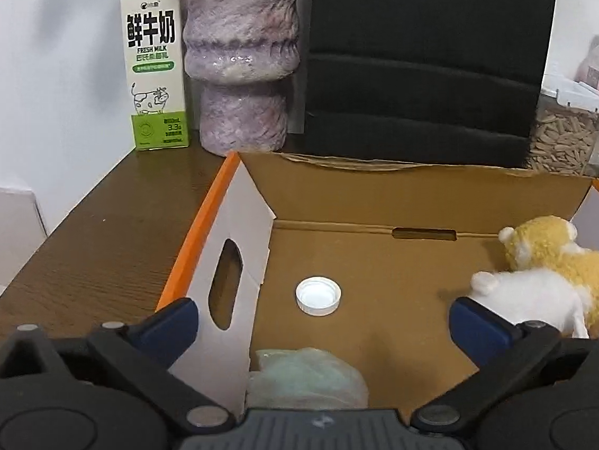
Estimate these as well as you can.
[request] gripper aperture needed for the white bottle cap at pixel (317, 294)? Report lengths in cm.
[reply] 3.0
[request] Please estimate how far the cardboard box at pixel (296, 218) lies from the milk carton at pixel (152, 26). Report lengths in cm.
[reply] 28.4
